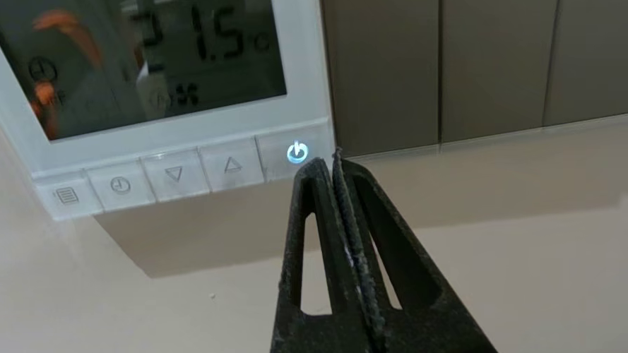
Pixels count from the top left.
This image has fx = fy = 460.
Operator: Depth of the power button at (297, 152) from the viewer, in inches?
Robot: 4.6in
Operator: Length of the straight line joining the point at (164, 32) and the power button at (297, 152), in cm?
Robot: 4.2cm
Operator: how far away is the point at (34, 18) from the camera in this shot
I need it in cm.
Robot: 9.2cm
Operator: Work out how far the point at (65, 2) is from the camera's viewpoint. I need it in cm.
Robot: 9.1cm
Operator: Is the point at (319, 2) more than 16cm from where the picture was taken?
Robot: no
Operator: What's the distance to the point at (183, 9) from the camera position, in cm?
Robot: 9.6cm
